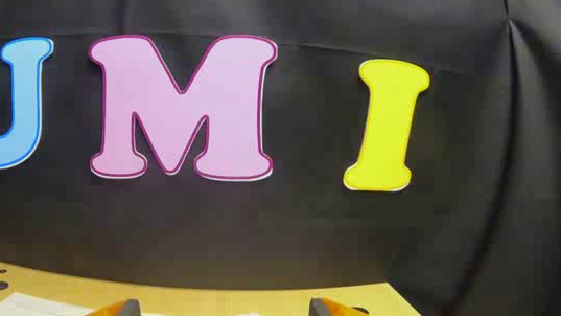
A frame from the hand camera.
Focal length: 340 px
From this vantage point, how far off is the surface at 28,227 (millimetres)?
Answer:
549 millimetres.
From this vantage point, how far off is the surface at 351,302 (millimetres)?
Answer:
669 millimetres.
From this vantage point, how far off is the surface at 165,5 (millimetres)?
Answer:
508 millimetres.
